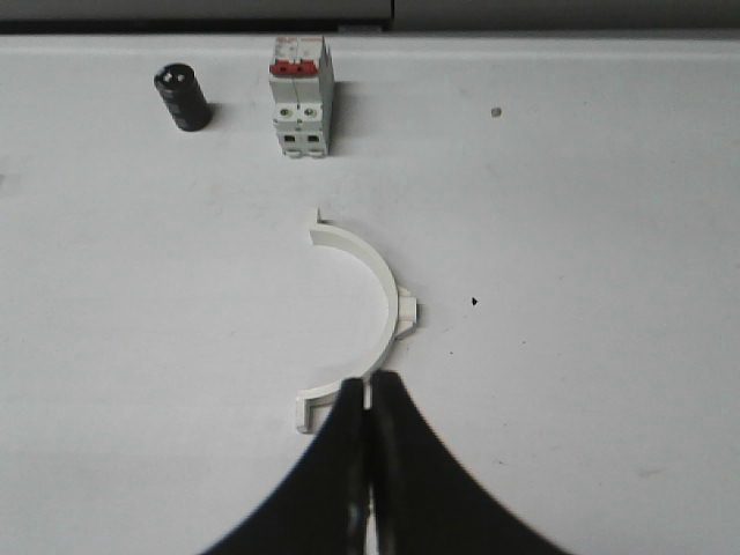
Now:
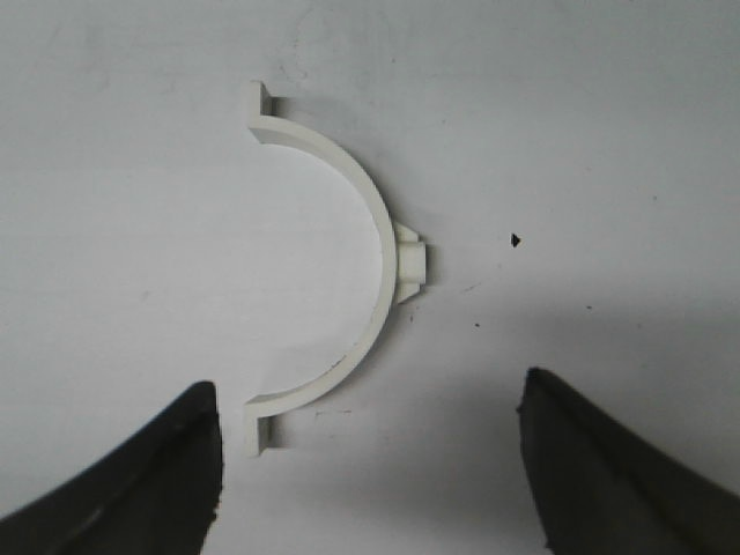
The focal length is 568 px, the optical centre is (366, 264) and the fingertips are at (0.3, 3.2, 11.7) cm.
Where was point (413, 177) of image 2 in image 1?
[409, 264]
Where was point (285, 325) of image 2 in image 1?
[321, 352]
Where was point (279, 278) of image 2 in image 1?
[318, 323]
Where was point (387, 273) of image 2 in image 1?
[391, 318]
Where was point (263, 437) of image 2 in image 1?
[306, 415]
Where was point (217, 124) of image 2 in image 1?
[287, 233]
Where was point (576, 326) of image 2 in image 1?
[516, 354]
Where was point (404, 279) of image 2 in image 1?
[402, 317]
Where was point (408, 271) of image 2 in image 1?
[405, 312]
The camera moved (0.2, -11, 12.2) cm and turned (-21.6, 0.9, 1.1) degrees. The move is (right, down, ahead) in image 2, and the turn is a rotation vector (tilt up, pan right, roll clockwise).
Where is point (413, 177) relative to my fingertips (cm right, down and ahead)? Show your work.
Same point in image 1: (409, 264)
Lens distortion: small
With the camera's turn undone = (409, 264) rotated by (21.6, -0.9, -1.1) degrees = (401, 38)
Parallax in y = 38 − 177 = -139 px
Pixels from centre = 38 − 264 = -226 px
Depth = (focal length × move down − pixels from centre × move ahead) ÷ parallax = (568 × (-11) − (-226) × 12.2) ÷ (-139) = (-6248 − (-2757.2)) ÷ (-139) = -3490.8 ÷ (-139) = 25.1 cm
Right of the camera = (x − centre x) × depth ÷ focal length = (413 − 366) × 25.1 ÷ 568 = 2.1 cm
Down from the camera = (y − centre y) × depth ÷ focal length = (177 − 264) × 25.1 ÷ 568 = -3.8 cm
Offset = (right, down, depth) − fingertips = (2.1, -3.8, 25.1) − (0.3, 3.2, 11.7) = (1.8, -7.0, 13.4) cm
Would closing now pinch that exact spot? no
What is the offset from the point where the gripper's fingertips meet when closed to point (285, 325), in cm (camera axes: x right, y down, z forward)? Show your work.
Same point in image 1: (321, 352)
Lens distortion: small
With the camera's turn undone = (321, 352) rotated by (21.6, -0.9, -1.1) degrees = (311, 136)
Parallax in y = 136 − 325 = -189 px
Pixels from centre = 136 − 264 = -128 px
Depth = (focal length × move down − pixels from centre × move ahead) ÷ parallax = (568 × (-11) − (-128) × 12.2) ÷ (-189) = (-6248 − (-1561.6)) ÷ (-189) = -4686.4 ÷ (-189) = 24.8 cm
Right of the camera = (x − centre x) × depth ÷ focal length = (285 − 366) × 24.8 ÷ 568 = -3.5 cm
Down from the camera = (y − centre y) × depth ÷ focal length = (325 − 264) × 24.8 ÷ 568 = 2.7 cm
Offset = (right, down, depth) − fingertips = (-3.5, 2.7, 24.8) − (0.3, 3.2, 11.7) = (-3.8, -0.5, 13.1) cm
Would closing now pinch that exact spot? no
